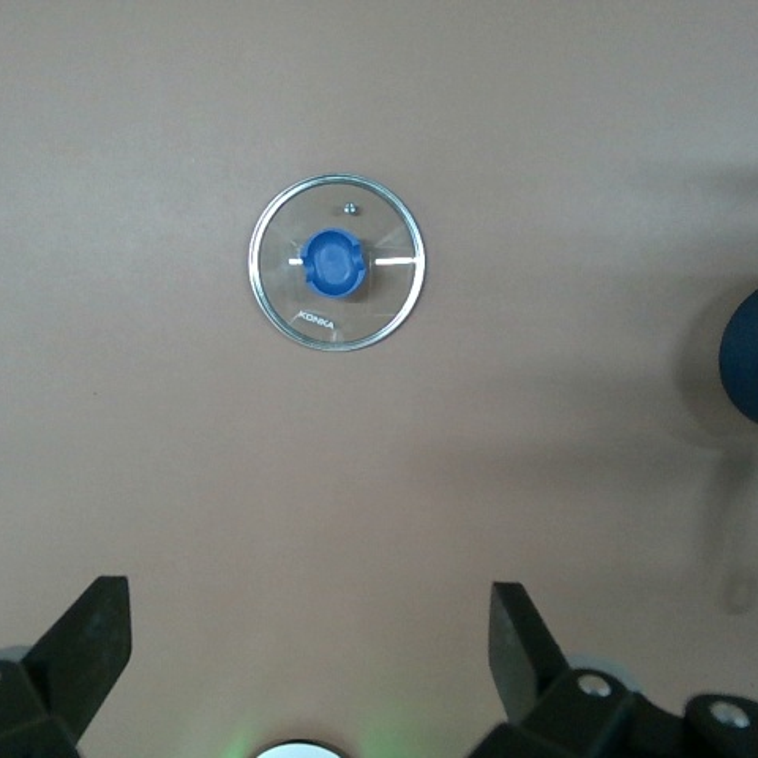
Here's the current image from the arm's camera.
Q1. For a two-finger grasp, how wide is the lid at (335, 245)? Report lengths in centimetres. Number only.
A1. 17.2

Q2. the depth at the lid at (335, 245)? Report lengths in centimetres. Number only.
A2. 55.1

